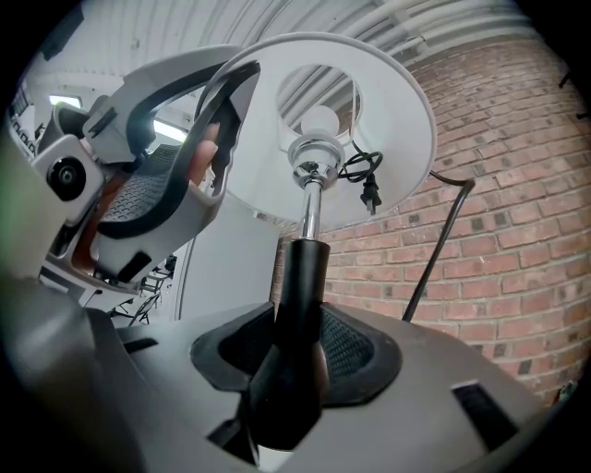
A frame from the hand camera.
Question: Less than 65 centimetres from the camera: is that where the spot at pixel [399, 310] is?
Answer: Yes.

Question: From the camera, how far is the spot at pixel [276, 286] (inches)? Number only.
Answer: 35.1

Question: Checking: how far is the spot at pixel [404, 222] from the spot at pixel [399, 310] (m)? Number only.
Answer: 0.296

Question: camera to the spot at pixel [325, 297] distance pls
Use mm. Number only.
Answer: 591

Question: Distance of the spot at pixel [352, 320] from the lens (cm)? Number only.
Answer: 7.4

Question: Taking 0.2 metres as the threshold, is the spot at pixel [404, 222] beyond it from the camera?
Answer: Yes.

